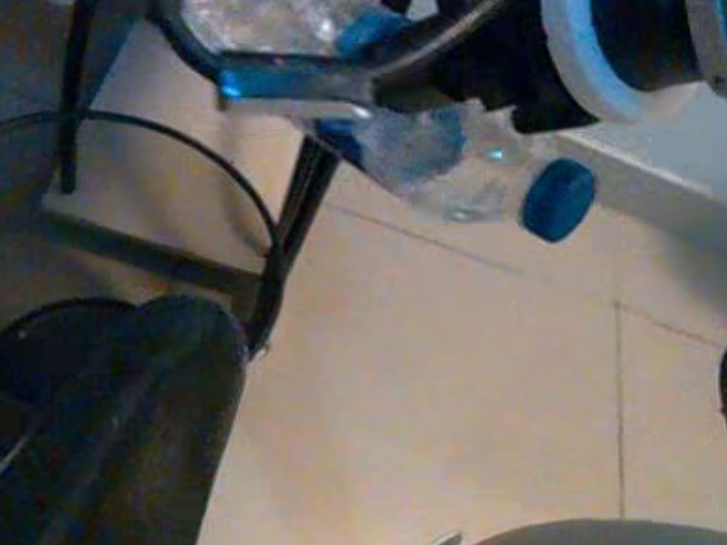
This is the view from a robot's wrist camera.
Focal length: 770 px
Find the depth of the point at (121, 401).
~72mm
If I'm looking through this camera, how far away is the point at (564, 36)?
~211mm
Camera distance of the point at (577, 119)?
~233mm
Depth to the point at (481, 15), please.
~219mm
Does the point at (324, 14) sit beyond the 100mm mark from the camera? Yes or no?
yes
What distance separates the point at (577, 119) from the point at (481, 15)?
~44mm
